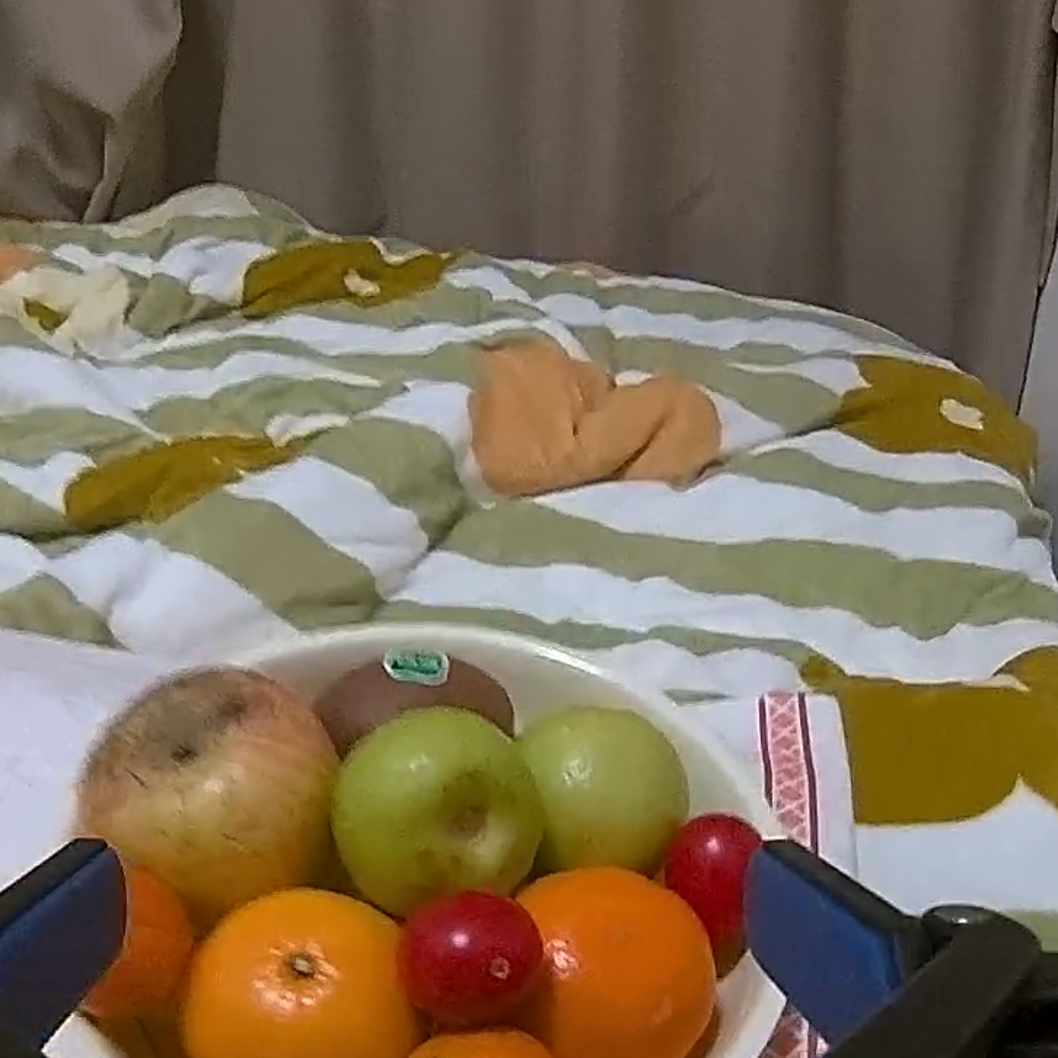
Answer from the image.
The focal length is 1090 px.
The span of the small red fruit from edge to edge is 3.1 cm.
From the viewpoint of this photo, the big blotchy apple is 25.7 cm away.
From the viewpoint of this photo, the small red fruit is 22.1 cm away.
